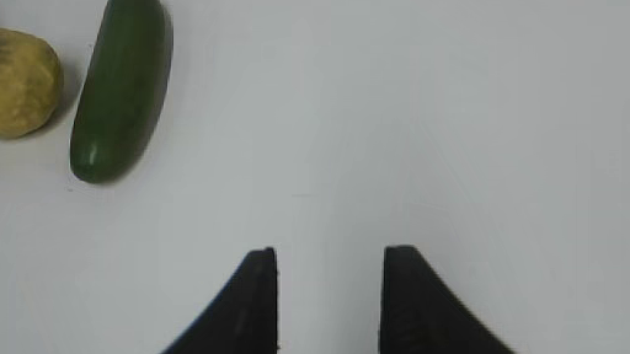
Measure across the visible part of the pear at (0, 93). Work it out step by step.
Physical span ~ 7.2 cm
Edge pixels: (0, 28), (0, 138)
Span in pixels = 138 - 28 = 110 px
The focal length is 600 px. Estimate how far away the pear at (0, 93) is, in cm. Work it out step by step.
Distance from the camera = focal length * physical span / span in pixels = 600 * 7.2 / 110 = 39.3 cm
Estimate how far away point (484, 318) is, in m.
0.345
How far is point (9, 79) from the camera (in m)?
0.389
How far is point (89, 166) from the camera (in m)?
0.381
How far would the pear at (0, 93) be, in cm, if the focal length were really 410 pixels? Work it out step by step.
Distance from the camera = focal length * physical span / span in pixels = 410 * 7.2 / 110 = 26.8 cm
